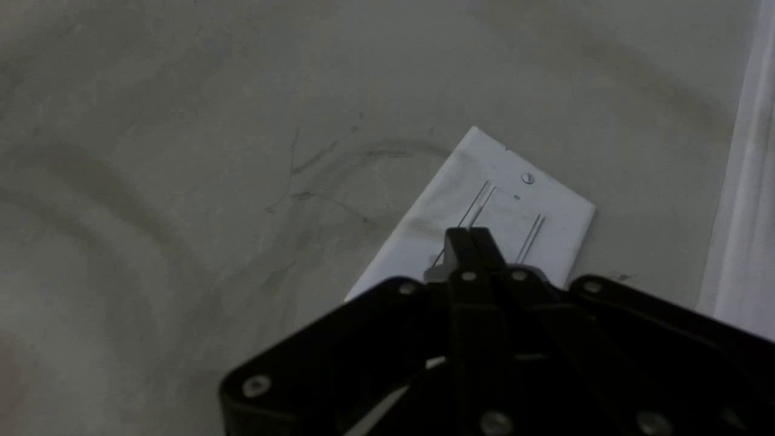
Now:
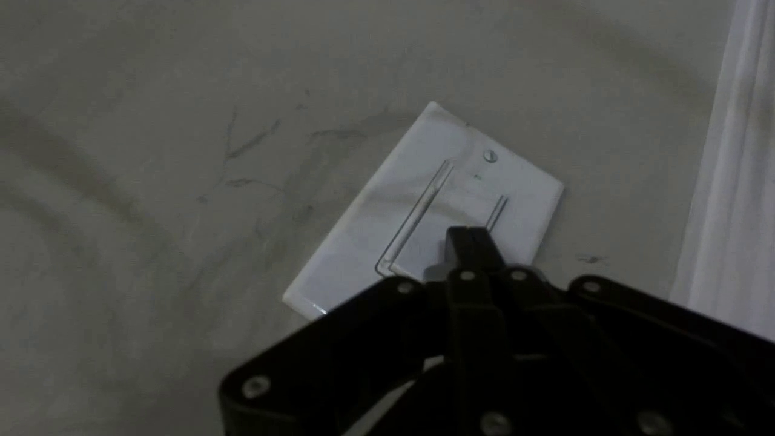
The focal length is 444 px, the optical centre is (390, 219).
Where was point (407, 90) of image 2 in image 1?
[450, 115]
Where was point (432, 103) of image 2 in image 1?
[474, 128]
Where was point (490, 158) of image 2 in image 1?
[528, 180]
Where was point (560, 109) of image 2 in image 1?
[591, 136]
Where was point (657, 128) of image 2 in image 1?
[681, 156]
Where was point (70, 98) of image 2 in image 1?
[154, 116]
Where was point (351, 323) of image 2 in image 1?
on the gripper
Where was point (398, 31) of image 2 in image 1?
[441, 60]
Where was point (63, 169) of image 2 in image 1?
[149, 179]
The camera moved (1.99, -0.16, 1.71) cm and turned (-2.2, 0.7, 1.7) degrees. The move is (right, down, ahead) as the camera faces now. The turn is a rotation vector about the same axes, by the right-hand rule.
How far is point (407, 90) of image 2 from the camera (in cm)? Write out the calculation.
Same point in image 1: (450, 115)
Lens distortion: small
Corrected for the turn = (450, 115) rotated by (2.2, -0.7, -1.7) degrees = (442, 95)
Shift in x = 442 - 407 = 35 px
Pixels from centre = 442 - 390 = 52 px
Depth = (focal length * move right - pixels from centre * move ahead) / shift = (444 * 1.99 - 52 * 1.71) / 35 = (883.56 - 88.92) / 35 = 794.64 / 35 = 22.7 cm
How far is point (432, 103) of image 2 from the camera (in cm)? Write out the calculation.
Same point in image 1: (474, 128)
Lens distortion: small
Corrected for the turn = (474, 128) rotated by (2.2, -0.7, -1.7) degrees = (466, 108)
Shift in x = 466 - 432 = 34 px
Pixels from centre = 466 - 390 = 76 px
Depth = (focal length * move right - pixels from centre * move ahead) / shift = (444 * 1.99 - 76 * 1.71) / 34 = (883.56 - 129.96) / 34 = 753.6 / 34 = 22.2 cm
